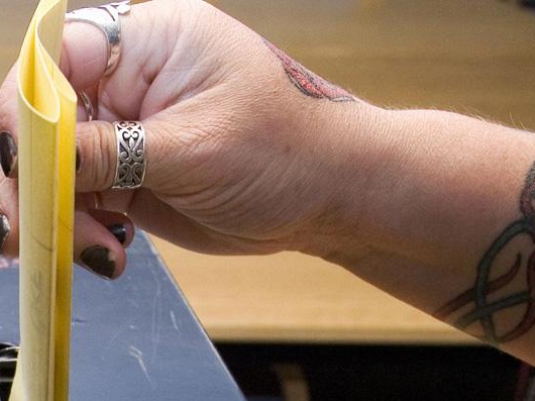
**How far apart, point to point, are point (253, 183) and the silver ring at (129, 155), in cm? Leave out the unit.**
5.7

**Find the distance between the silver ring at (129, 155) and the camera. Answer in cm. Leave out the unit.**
56.8

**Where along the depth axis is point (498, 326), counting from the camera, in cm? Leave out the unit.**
67.7

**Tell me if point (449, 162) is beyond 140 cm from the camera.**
No.

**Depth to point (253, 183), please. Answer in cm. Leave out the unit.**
61.1

